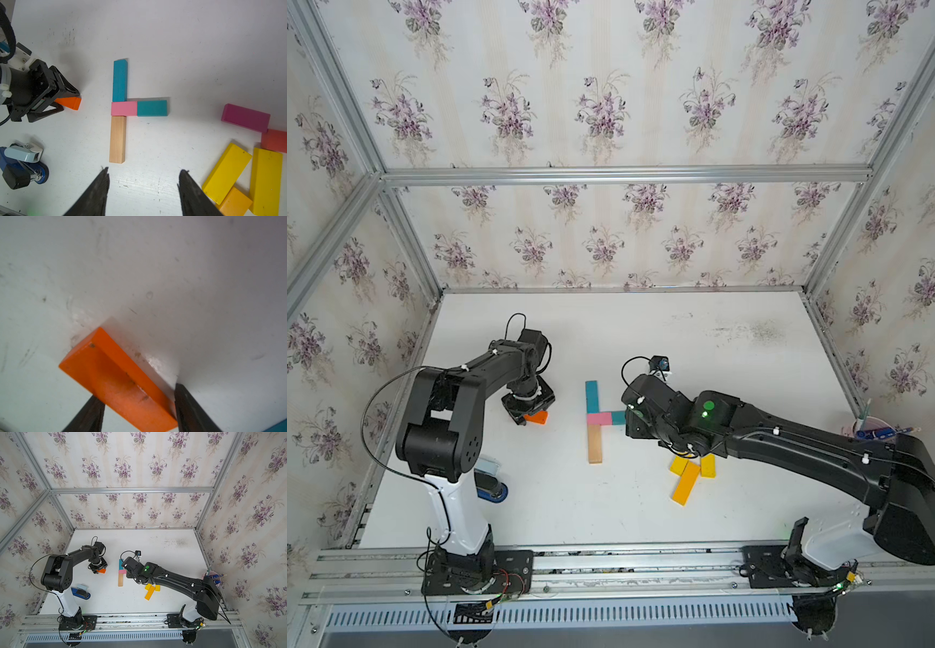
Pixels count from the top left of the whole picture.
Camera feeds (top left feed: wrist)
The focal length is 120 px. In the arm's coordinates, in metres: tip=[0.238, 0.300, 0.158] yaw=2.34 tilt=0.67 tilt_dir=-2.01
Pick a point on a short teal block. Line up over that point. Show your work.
Short teal block: at (152, 108)
Where the gripper would land: (163, 148)
Gap right in the image ≈ -0.017 m
Gap up in the image ≈ 0.071 m
Image right, in the arm's axes = (cos(yaw), sin(yaw)) = (cos(2.34), sin(2.34)) = (-0.696, 0.718)
Image up, in the arm's axes = (-sin(yaw), cos(yaw)) = (-0.718, -0.696)
Move = gap right × image right + gap up × image up = -0.017 × (-0.696, 0.718) + 0.071 × (-0.718, -0.696) = (-0.039, -0.062) m
Target = tip + move = (0.238, 0.300) + (-0.039, -0.062) = (0.199, 0.238) m
Distance to move = √((-0.039)² + (-0.062)²) = 0.073 m
Lined up already (within 0.02 m)? 0.073 ≥ 0.02, so no
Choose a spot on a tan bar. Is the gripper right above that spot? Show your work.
Tan bar: at (117, 139)
Where the gripper would land: (163, 148)
Gap right in the image ≈ -0.091 m
Gap up in the image ≈ 0.015 m
Image right, in the arm's axes = (cos(yaw), sin(yaw)) = (cos(2.34), sin(2.34)) = (-0.696, 0.718)
Image up, in the arm's axes = (-sin(yaw), cos(yaw)) = (-0.718, -0.696)
Move = gap right × image right + gap up × image up = -0.091 × (-0.696, 0.718) + 0.015 × (-0.718, -0.696) = (0.053, -0.076) m
Target = tip + move = (0.238, 0.300) + (0.053, -0.076) = (0.291, 0.224) m
Distance to move = √(0.053² + (-0.076)²) = 0.093 m
Lined up (within 0.02 m)? 0.093 ≥ 0.02, so no
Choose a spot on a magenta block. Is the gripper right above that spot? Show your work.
Magenta block: at (246, 117)
Where the gripper would land: (163, 148)
Gap right in the image ≈ 0.135 m
Gap up in the image ≈ 0.052 m
Image right, in the arm's axes = (cos(yaw), sin(yaw)) = (cos(2.34), sin(2.34)) = (-0.696, 0.718)
Image up, in the arm's axes = (-sin(yaw), cos(yaw)) = (-0.718, -0.696)
Move = gap right × image right + gap up × image up = 0.135 × (-0.696, 0.718) + 0.052 × (-0.718, -0.696) = (-0.131, 0.061) m
Target = tip + move = (0.238, 0.300) + (-0.131, 0.061) = (0.107, 0.361) m
Distance to move = √((-0.131)² + 0.061²) = 0.145 m
Lined up (within 0.02 m)? 0.145 ≥ 0.02, so no
